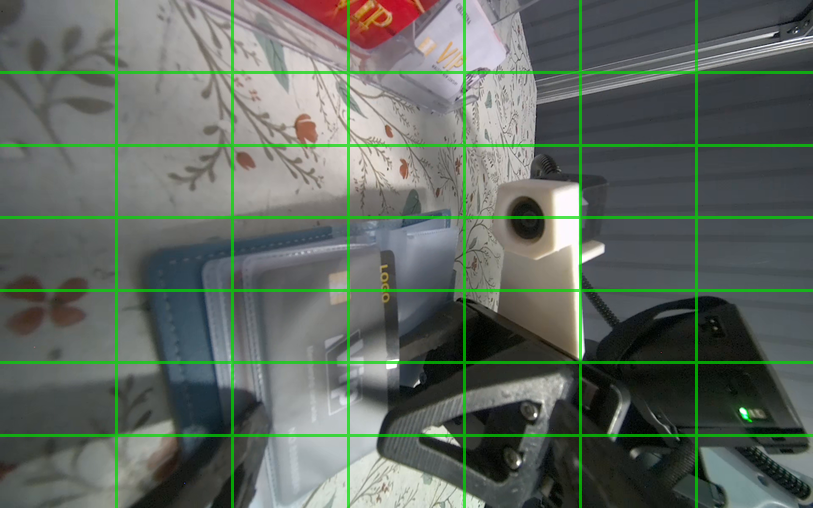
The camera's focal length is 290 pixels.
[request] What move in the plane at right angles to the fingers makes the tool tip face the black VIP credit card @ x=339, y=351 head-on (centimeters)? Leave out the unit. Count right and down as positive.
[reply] [-2.6, -0.4]
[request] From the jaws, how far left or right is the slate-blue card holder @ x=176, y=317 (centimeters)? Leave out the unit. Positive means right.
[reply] -6.3
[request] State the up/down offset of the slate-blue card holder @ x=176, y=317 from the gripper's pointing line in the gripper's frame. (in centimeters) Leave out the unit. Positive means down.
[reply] -3.8
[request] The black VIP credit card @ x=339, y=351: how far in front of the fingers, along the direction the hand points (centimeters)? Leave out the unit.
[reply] 2.5
